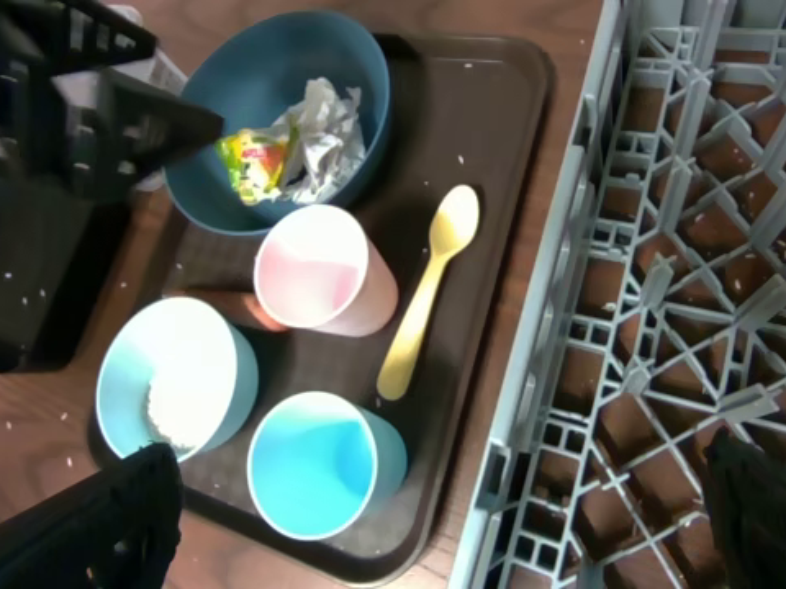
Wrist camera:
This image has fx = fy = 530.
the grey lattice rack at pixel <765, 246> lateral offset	19.6 centimetres right.
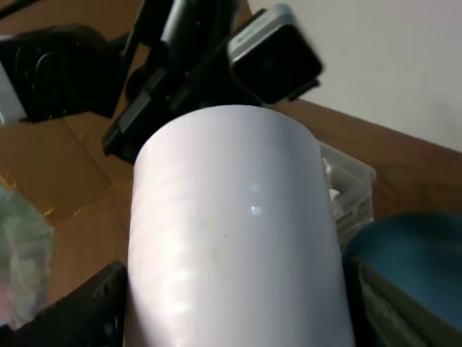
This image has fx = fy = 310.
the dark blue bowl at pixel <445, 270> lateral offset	26.7 centimetres right.
